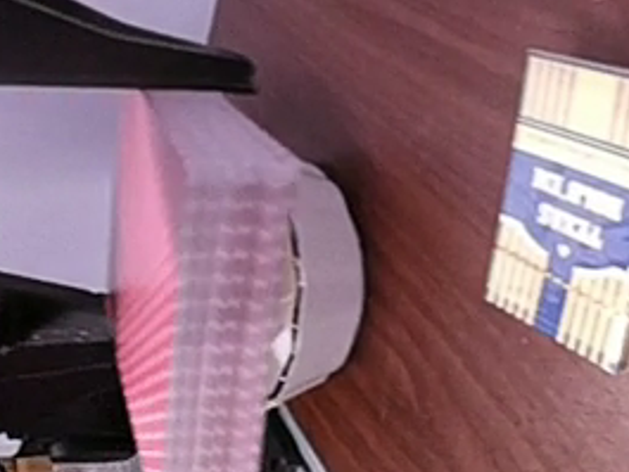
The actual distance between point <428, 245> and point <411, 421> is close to eight centimetres.
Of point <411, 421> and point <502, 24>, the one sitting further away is point <411, 421>.
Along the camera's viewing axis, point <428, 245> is thirty-five centimetres out.
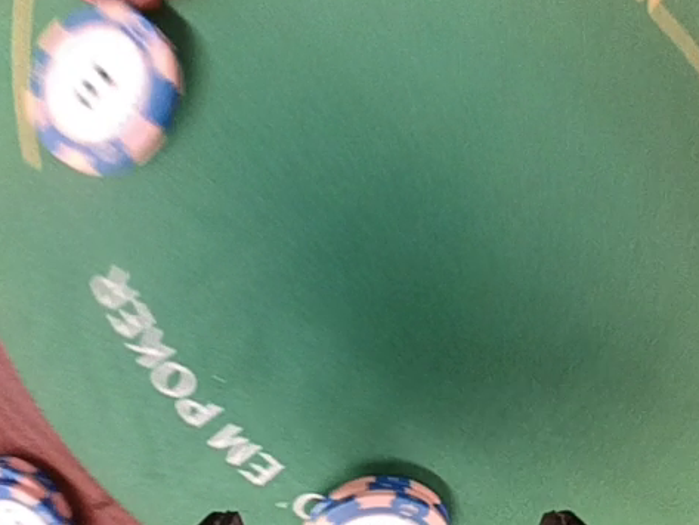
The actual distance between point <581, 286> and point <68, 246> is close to fourteen centimetres.
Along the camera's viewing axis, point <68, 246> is twelve centimetres out.
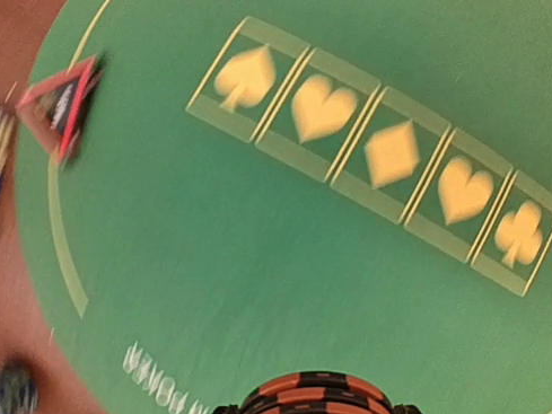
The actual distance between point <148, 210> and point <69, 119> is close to eight centimetres.
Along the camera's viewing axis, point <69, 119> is twenty centimetres out.
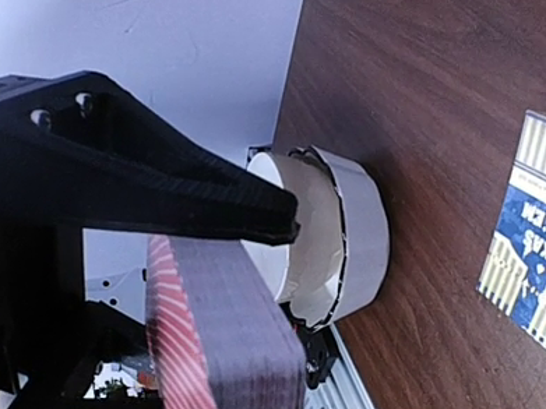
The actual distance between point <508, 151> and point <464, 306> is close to nine centimetres.
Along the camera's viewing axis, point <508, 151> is twenty-two centimetres out.
